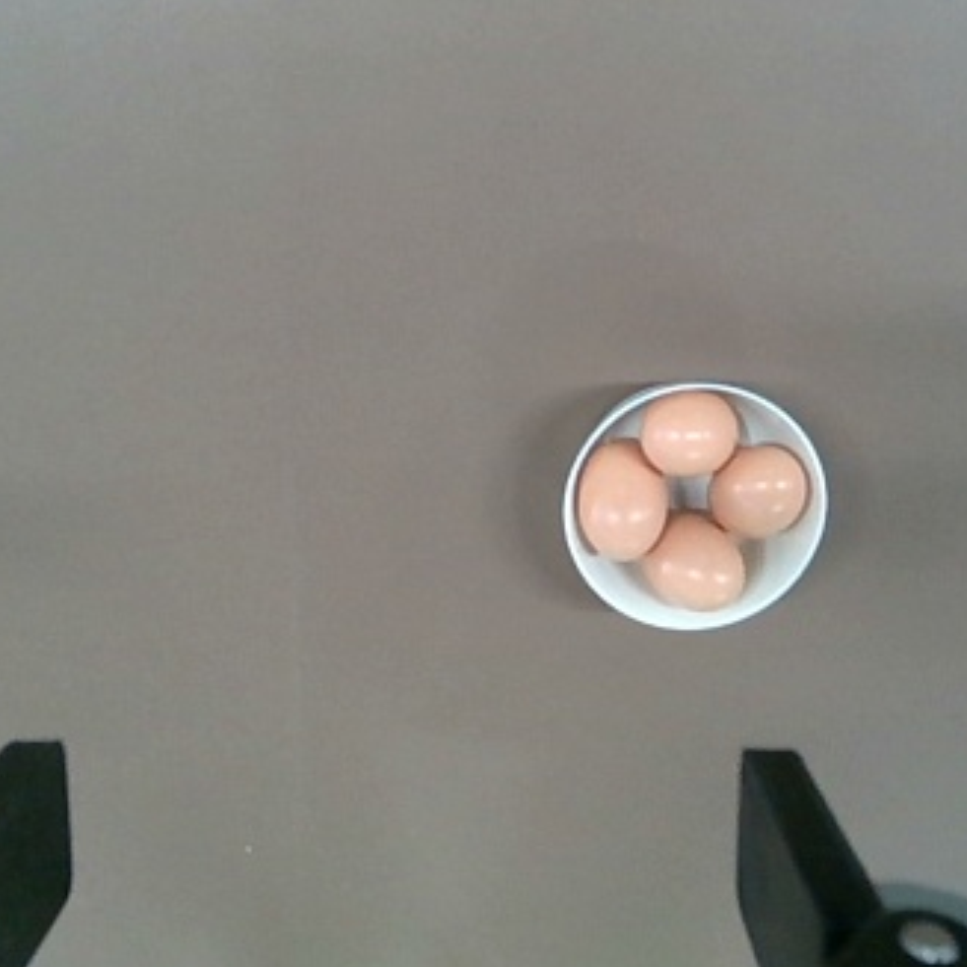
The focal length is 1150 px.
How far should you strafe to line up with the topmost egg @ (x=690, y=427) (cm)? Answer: 10.3 centimeters to the right
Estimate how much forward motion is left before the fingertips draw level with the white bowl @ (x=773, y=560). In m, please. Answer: 0.357 meters
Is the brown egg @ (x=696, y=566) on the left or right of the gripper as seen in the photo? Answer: Right
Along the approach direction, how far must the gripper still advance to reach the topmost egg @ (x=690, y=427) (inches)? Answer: 13.4 inches
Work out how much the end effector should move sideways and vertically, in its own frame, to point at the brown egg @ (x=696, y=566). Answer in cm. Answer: 10.6 centimeters to the right and 7.3 centimeters down
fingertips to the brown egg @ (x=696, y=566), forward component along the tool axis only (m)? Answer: 0.337 meters
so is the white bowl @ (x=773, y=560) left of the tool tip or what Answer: No
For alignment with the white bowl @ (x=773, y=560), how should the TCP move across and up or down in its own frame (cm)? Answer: 14.5 centimeters to the right and 7.6 centimeters down
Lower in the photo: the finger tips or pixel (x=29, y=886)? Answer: Pixel (x=29, y=886)
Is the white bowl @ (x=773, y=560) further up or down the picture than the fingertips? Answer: Up
